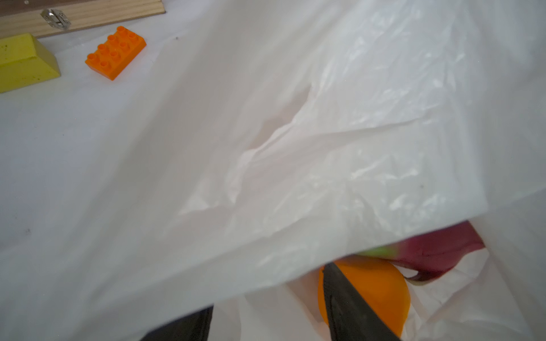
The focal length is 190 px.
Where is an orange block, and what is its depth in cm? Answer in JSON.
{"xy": [114, 53], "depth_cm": 22.7}
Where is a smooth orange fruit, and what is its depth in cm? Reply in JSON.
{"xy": [378, 281], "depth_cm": 14.7}
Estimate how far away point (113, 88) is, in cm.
22.7
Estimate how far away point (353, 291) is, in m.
0.073
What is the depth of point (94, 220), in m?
0.186
